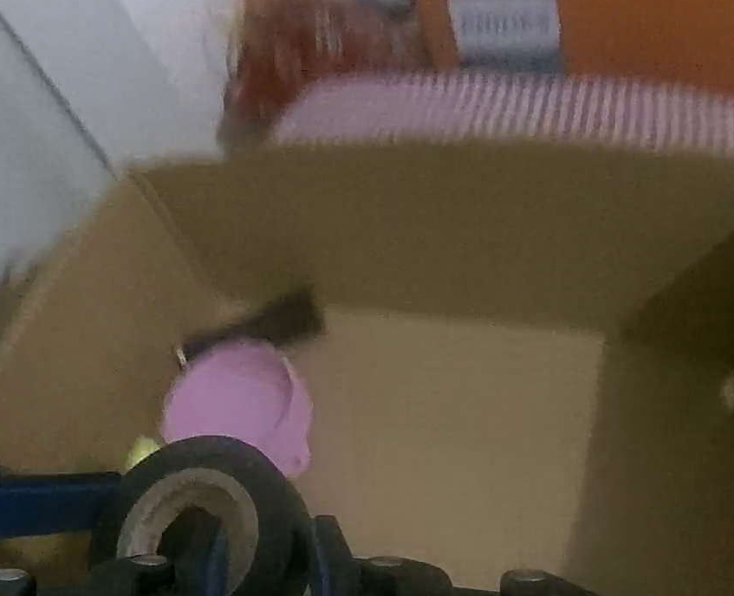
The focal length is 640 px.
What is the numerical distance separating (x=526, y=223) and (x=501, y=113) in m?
0.191

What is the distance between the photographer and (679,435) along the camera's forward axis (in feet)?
0.813

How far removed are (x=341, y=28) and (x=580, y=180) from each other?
0.875m

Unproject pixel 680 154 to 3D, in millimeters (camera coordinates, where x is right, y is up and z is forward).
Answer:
(104, 49, 193)

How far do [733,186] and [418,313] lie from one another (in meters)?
0.160

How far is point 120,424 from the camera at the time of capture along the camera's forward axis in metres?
0.296

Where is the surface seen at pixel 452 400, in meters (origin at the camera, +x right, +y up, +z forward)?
(0.039, -0.046, 0.289)

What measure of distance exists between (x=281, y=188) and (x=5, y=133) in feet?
3.284

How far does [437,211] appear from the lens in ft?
0.830

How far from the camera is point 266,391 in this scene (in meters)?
0.304

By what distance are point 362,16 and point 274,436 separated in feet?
3.144

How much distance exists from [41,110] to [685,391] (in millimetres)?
1159

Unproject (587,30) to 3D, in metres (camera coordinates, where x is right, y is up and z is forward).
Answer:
(0.189, 0.226, 0.491)

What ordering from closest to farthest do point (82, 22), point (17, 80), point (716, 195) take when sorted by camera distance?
point (716, 195) → point (82, 22) → point (17, 80)

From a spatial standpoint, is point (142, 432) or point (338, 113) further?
point (338, 113)

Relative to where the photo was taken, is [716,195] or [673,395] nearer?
[716,195]

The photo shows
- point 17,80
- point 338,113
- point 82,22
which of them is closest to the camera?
point 338,113

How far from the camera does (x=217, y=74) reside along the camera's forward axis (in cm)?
104.4

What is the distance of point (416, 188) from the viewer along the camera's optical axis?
24.7 cm

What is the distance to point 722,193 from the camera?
19.4 cm

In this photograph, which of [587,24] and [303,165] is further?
[587,24]

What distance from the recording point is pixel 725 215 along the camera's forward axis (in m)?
0.200

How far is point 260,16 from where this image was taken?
0.955 meters
